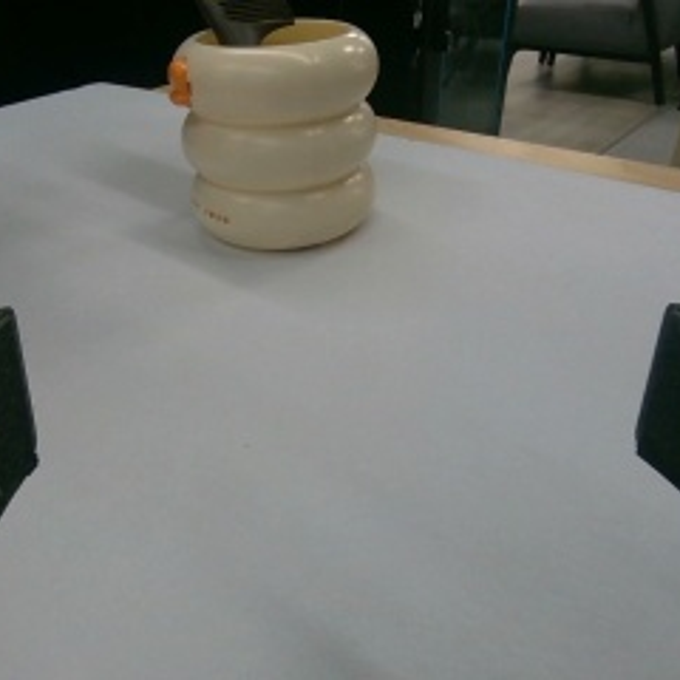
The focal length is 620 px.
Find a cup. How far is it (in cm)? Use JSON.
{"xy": [281, 120], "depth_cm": 28.2}
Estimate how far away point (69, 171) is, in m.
0.454
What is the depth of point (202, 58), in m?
0.281
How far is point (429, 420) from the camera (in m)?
0.215
